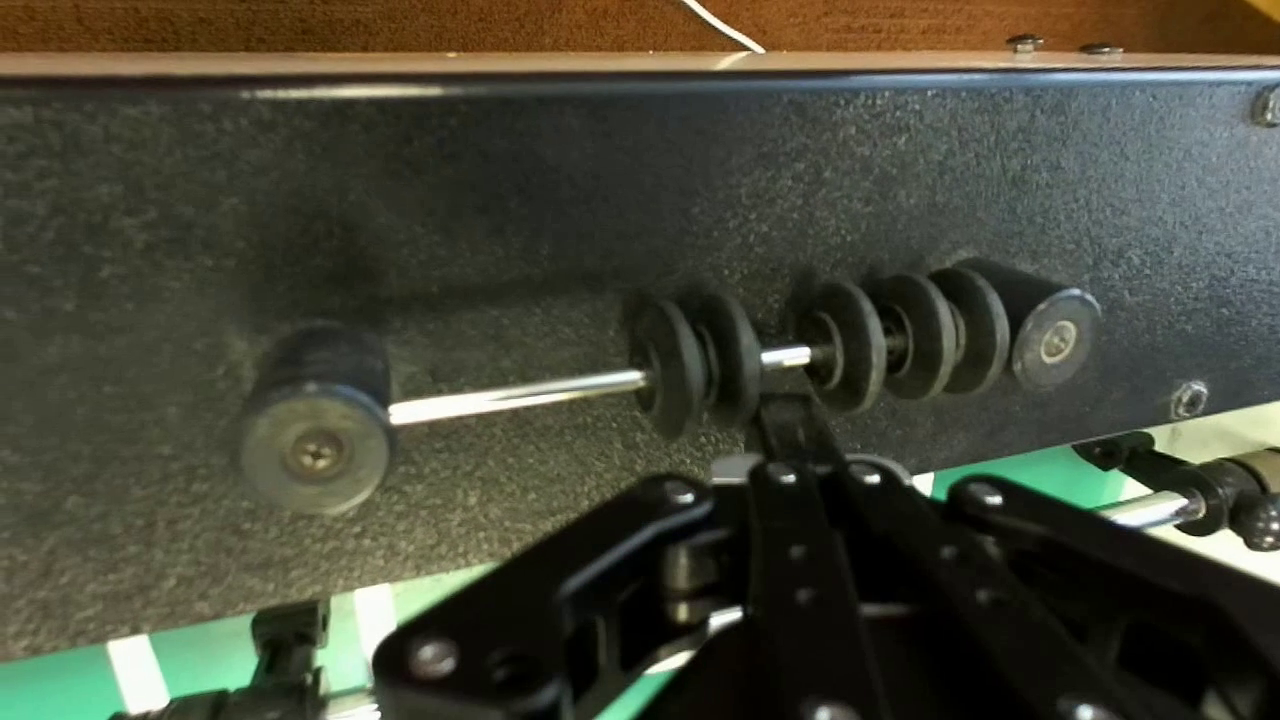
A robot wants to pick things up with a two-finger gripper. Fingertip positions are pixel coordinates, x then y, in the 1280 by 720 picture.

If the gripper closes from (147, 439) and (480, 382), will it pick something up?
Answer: Yes

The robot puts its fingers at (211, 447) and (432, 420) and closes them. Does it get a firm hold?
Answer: Yes

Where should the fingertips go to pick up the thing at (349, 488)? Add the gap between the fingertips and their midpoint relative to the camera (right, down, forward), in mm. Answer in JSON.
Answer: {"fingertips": [[179, 393], [446, 401]], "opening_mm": 47, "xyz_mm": [-63, 7, 143]}

